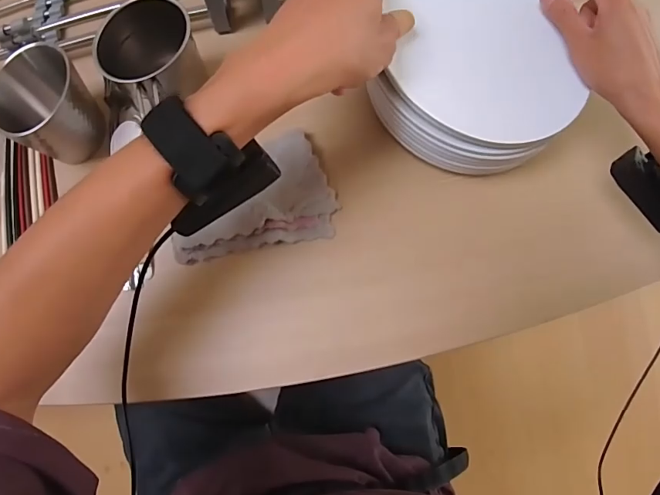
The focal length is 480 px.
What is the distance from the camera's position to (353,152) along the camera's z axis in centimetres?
38.1

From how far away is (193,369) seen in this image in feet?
1.186

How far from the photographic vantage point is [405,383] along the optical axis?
56.7cm

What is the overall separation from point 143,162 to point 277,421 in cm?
42.6

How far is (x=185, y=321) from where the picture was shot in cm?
36.6

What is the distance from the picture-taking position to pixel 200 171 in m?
0.206

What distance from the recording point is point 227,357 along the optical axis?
35.9cm

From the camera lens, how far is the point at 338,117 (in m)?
0.382

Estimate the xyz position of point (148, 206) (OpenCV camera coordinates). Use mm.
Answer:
(-85, -17, 211)

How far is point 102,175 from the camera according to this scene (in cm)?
20.6

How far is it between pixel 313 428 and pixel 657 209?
1.382ft

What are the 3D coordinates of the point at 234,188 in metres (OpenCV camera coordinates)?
(-0.054, -0.033, 0.265)

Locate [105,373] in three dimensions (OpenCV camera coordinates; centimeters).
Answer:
(-19.5, 11.7, 37.6)

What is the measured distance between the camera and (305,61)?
8.74 inches

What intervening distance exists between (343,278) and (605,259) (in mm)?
234
